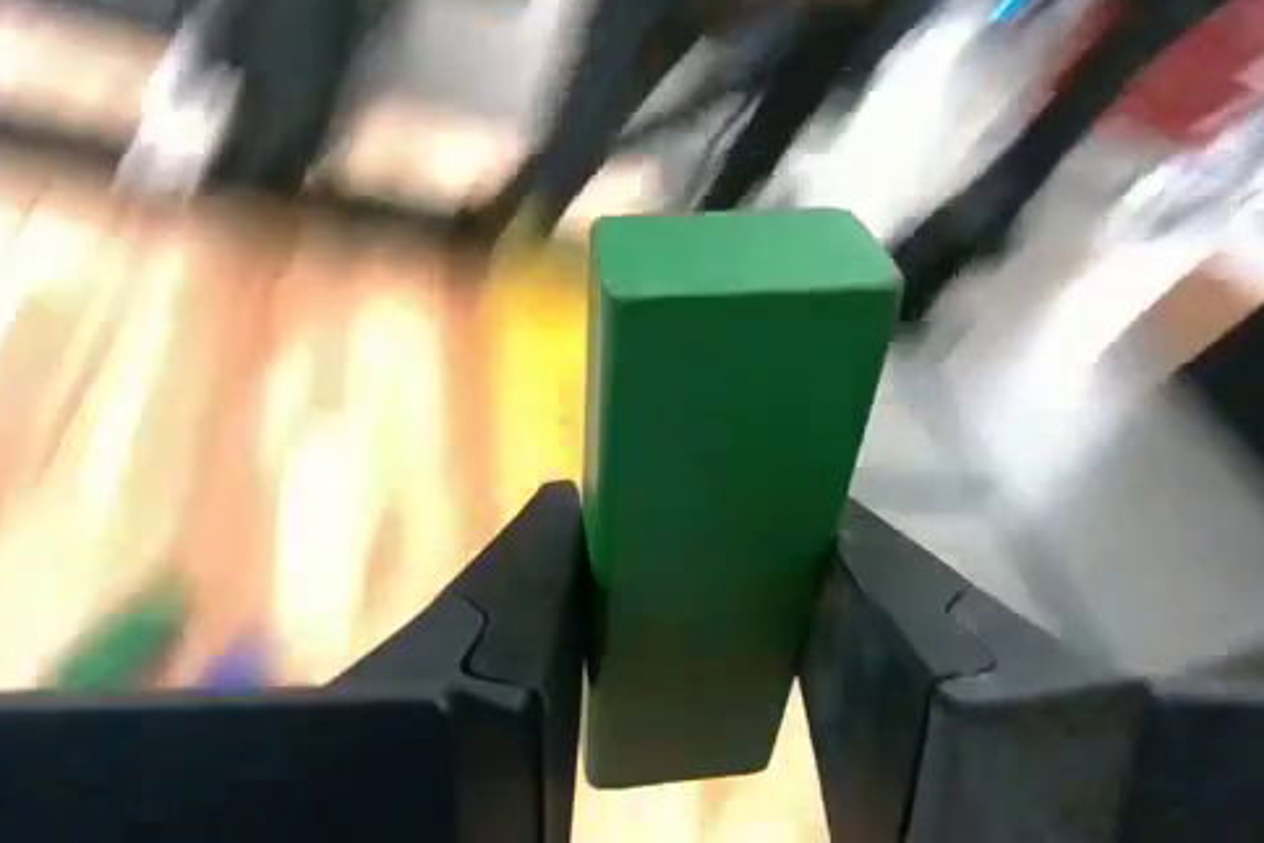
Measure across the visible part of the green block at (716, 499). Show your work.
True size ~ 2.4 cm
Endpoints: (587, 496), (845, 503)
Size in the image = sqrt((845 - 587)**2 + (503 - 496)**2) = 258 px
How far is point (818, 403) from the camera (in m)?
0.073
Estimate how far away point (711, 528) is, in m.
0.080
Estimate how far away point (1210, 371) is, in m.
3.119
